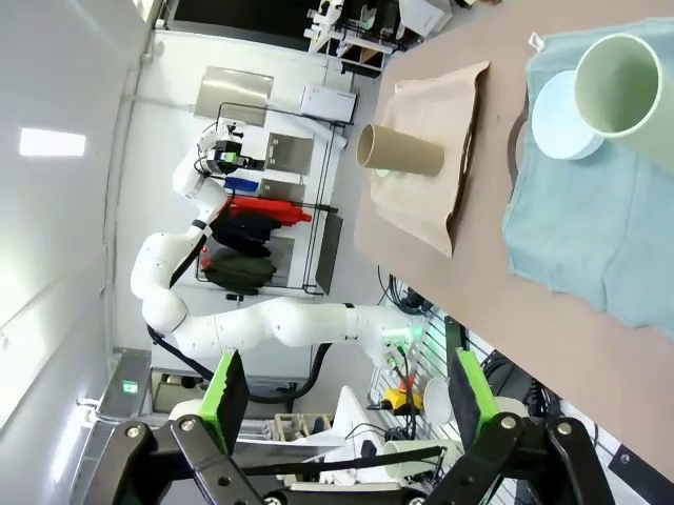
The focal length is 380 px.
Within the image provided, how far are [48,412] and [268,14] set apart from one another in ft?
14.865

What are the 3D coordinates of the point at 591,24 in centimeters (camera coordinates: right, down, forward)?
(33.7, -32.0, 36.4)

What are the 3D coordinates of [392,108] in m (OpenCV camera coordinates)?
(0.132, -0.399, 0.942)

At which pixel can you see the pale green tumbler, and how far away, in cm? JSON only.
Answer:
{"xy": [631, 84], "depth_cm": 24.0}

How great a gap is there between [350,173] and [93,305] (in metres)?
3.073

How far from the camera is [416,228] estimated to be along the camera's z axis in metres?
0.809

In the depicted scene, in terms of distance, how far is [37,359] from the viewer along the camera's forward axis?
2.236m

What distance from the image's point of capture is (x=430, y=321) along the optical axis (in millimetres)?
981

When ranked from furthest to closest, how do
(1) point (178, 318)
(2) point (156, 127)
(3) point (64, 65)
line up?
(2) point (156, 127) > (3) point (64, 65) > (1) point (178, 318)

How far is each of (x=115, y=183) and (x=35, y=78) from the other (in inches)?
77.58

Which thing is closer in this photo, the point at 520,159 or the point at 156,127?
the point at 520,159

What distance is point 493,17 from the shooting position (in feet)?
1.852

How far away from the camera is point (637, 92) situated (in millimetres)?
245

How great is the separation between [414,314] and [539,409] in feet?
1.621

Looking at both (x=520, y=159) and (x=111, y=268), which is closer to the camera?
(x=520, y=159)

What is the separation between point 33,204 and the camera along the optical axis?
2051mm

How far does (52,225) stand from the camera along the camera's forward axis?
2373 millimetres

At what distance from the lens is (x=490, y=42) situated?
57.9 cm
